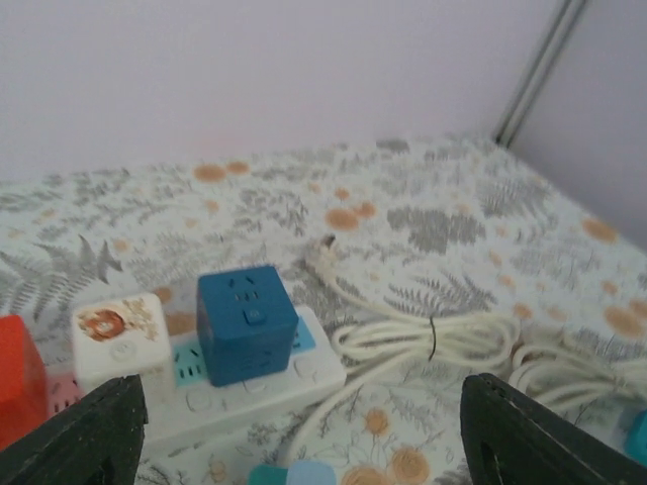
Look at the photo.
The approach-axis offset between the TCP and the blue cube at (245, 308) is 17.6 centimetres.
The gap between the jaw tips and the white cube at (119, 333) is about 20.9 centimetres.
For the fingers to line up with the blue cube at (245, 308), the hand should shift 3.6 centimetres to the left.
